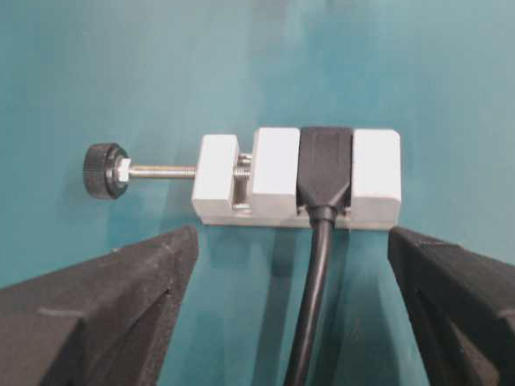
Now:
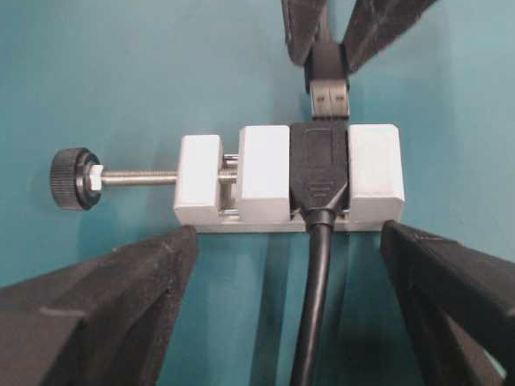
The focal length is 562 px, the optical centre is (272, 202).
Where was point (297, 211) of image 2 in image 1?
[303, 208]
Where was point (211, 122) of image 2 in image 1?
[222, 128]
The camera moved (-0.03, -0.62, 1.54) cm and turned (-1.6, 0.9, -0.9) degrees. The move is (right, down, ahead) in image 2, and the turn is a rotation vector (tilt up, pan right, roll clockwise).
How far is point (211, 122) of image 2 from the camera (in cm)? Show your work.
Same point in image 1: (222, 128)
Lens distortion: small
With the camera's turn undone = (222, 128) rotated by (1.6, -0.9, 0.9) degrees = (214, 111)
Shift in y = 111 - 122 = -11 px
Pixels from centre = 111 - 202 = -91 px
Depth = (focal length * move down - pixels from centre * move ahead) / shift = (562 * (-0.62) - (-91) * 1.54) / (-11) = (-348.44 - (-140.14)) / (-11) = -208.3 / (-11) = 18.9 cm
